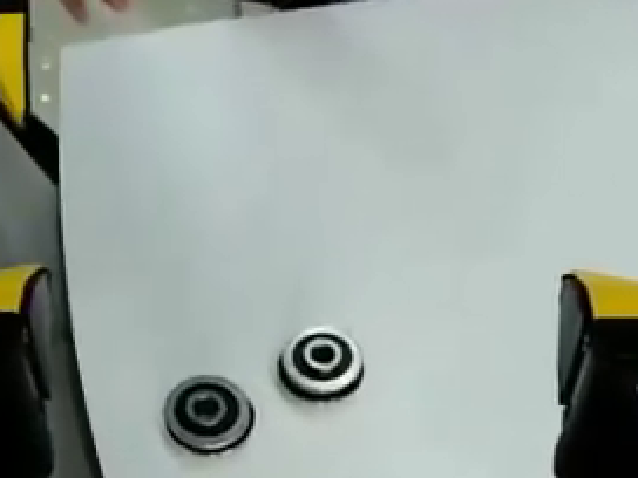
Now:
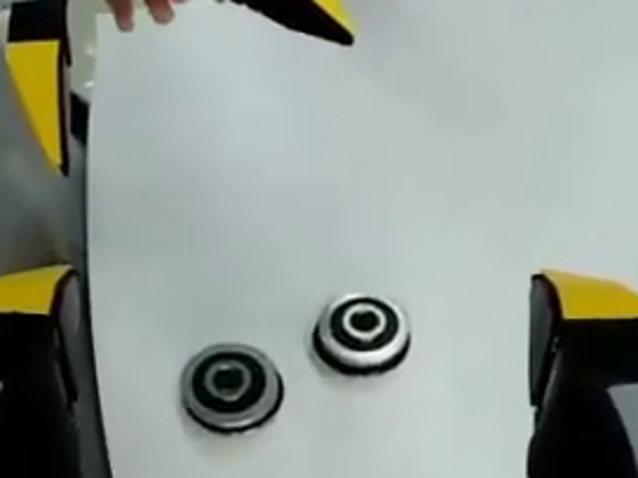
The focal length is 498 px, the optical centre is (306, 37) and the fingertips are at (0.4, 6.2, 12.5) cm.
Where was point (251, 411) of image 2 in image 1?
[227, 435]
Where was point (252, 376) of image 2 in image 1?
[226, 404]
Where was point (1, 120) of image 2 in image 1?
out of view
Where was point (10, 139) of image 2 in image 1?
out of view
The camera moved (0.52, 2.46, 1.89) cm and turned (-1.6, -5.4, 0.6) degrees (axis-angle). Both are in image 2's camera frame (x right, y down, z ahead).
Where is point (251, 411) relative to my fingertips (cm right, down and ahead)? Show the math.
Same point in image 1: (227, 435)
Lens distortion: too large to triangulate
Depth by eye ≈ 15.5 cm
Right of the camera ≈ -2.1 cm
Down from the camera ≈ 14.8 cm
Offset = (right, down, depth) - fingertips = (-2.1, 14.8, 15.5) - (0.4, 6.2, 12.5) = (-2.5, 8.6, 3.0) cm
Is that point where the fingertips would close? no
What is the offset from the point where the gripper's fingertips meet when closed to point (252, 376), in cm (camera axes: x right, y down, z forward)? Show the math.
Same point in image 1: (226, 404)
Lens distortion: too large to triangulate
Depth by eye ≈ 17.1 cm
Right of the camera ≈ -2.2 cm
Down from the camera ≈ 14.1 cm
Offset = (right, down, depth) - fingertips = (-2.2, 14.1, 17.1) - (0.4, 6.2, 12.5) = (-2.6, 7.9, 4.6) cm
Is that point where the fingertips would close? no
